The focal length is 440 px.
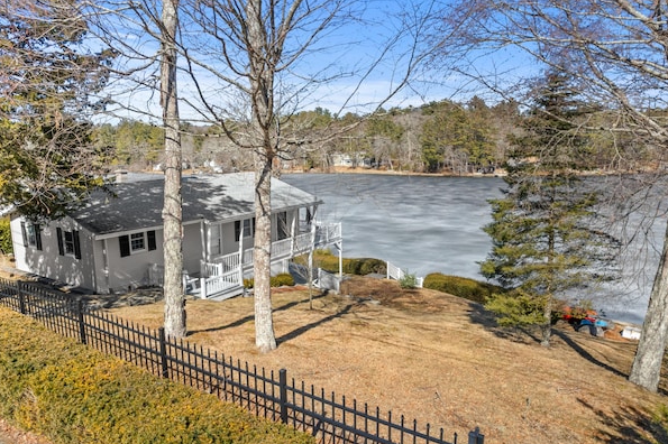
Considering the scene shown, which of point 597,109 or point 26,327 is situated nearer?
point 26,327

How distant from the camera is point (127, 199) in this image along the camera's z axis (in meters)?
17.8

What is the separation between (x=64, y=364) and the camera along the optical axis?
216 inches

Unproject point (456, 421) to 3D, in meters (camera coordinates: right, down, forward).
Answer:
(1.76, 2.87, 6.32)

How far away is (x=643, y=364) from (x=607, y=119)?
4.90 metres

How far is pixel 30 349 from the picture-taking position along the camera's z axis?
19.8 feet

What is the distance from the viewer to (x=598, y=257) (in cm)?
1209

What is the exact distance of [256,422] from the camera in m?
4.29

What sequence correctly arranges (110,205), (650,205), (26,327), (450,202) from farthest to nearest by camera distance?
(450,202), (110,205), (650,205), (26,327)

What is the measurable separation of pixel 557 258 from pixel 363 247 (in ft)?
65.1

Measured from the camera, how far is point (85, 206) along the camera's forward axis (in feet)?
51.7

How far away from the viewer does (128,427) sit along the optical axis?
14.2 feet

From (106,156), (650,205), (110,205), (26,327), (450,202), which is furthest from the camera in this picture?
(450,202)

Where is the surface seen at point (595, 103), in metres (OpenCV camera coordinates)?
(4.78, -2.16, 8.12)

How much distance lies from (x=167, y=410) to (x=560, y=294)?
11.3 meters

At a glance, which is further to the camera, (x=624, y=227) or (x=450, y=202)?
(x=450, y=202)

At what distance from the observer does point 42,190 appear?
1084 centimetres

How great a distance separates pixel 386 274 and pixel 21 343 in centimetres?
2049

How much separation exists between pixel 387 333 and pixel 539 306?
14.8 feet

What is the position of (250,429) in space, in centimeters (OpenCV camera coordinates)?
(-78, 196, 413)

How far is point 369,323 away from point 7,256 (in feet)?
61.3

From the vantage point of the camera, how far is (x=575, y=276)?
1204 cm

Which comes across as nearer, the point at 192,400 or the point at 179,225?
the point at 192,400
